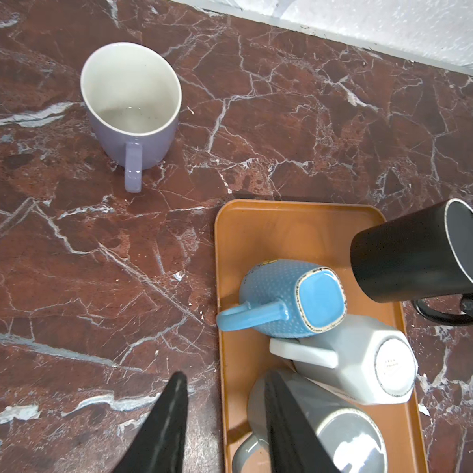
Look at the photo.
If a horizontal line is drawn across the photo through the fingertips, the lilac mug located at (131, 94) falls above it.
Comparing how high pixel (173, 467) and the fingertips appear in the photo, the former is lower.
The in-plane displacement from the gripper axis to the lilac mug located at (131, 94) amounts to 101 millimeters to the left and 87 millimeters up.
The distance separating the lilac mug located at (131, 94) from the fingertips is 302 millimeters.
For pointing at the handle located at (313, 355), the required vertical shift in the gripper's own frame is down.
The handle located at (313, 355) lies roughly 196 millimeters from the fingertips.
